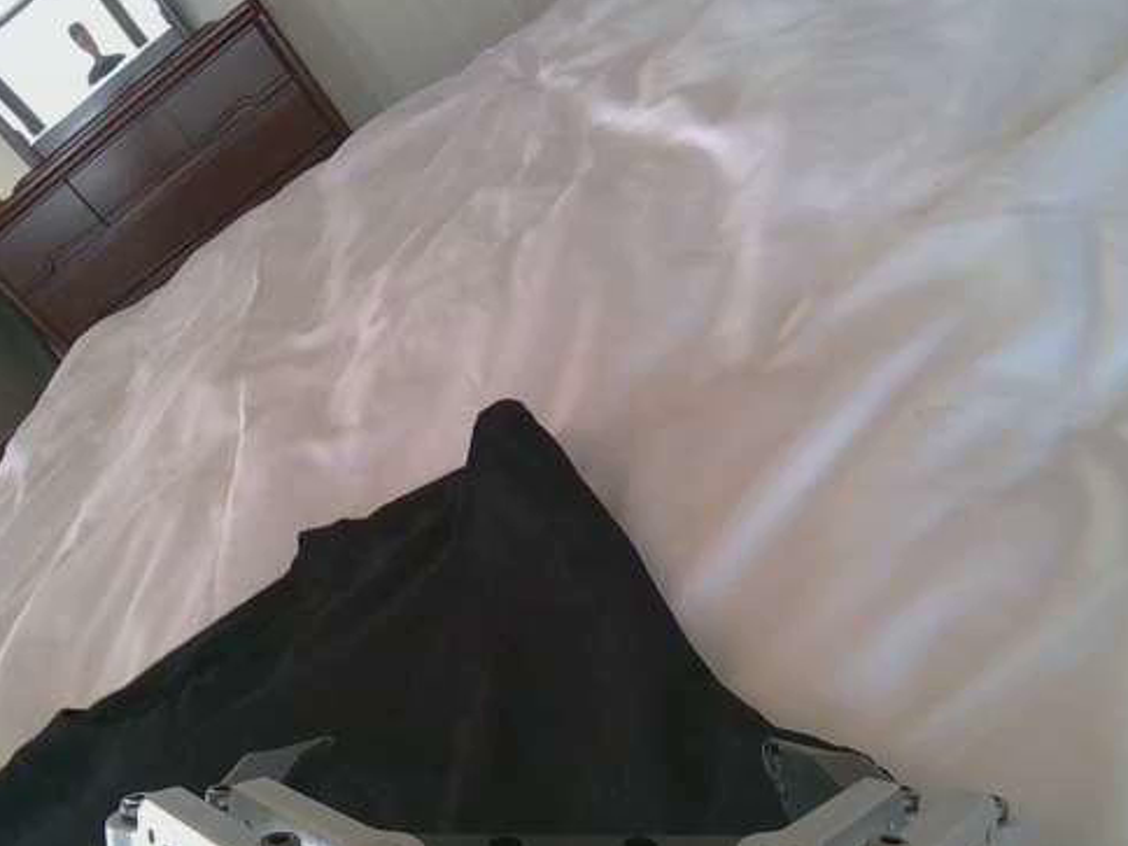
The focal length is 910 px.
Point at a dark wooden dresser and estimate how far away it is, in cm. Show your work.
Position in the image: (229, 120)
Edges: (3, 290), (302, 63)
Apparent size = √((302 − 3)² + (290 − 63)²) = 375 px
Real size ≈ 106.2 cm
Distance from the camera = focal length × real size / apparent size = 910 × 106.2 / 375 = 257.7 cm
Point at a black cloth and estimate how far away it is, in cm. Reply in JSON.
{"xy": [488, 658], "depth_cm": 33.0}
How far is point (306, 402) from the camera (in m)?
0.62
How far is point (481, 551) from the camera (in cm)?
37.6
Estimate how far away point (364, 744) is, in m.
0.33
